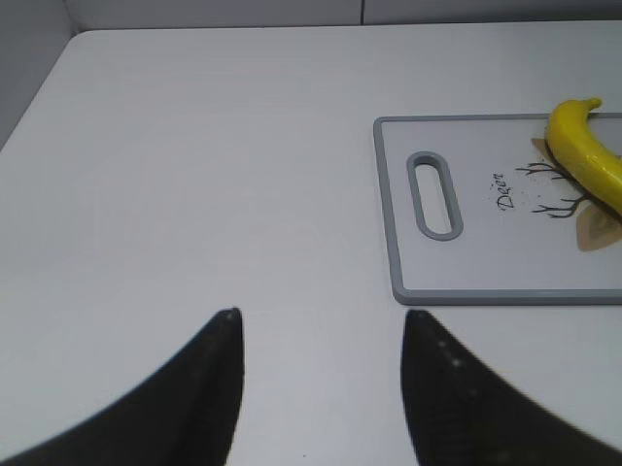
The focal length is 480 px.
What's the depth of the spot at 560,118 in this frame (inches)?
18.5 in

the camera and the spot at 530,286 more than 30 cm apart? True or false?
True

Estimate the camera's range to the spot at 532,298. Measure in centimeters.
37.6 cm

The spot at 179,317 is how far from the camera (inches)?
14.8 in

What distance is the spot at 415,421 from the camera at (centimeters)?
10.7 cm

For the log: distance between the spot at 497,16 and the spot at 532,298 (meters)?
0.452 m

